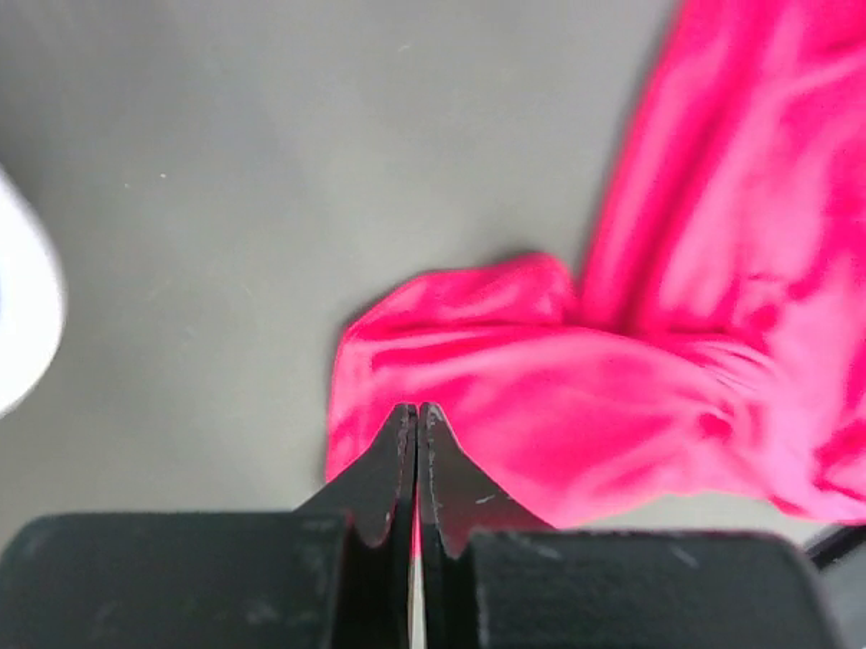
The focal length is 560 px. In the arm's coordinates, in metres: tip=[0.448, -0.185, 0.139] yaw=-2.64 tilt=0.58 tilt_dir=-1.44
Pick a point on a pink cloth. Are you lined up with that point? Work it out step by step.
Pink cloth: at (701, 366)
Where the gripper would land: (359, 303)
Offset right in the image: about 0.162 m
Offset up in the image: about -0.034 m
Image right, in the arm's axes = (cos(yaw), sin(yaw)) = (cos(-2.64), sin(-2.64)) = (-0.877, -0.481)
Image up, in the arm's axes = (-sin(yaw), cos(yaw)) = (0.481, -0.877)
Move = offset right * image right + offset up * image up = 0.162 * (-0.877, -0.481) + (-0.034) * (0.481, -0.877) = (-0.158, -0.048) m
New position = tip + move = (0.448, -0.185) + (-0.158, -0.048) = (0.290, -0.233) m
Length of the move = sqrt((-0.158)^2 + (-0.048)^2) = 0.165 m
Lined up (within 0.02 m)? 0.165 >= 0.02, so no
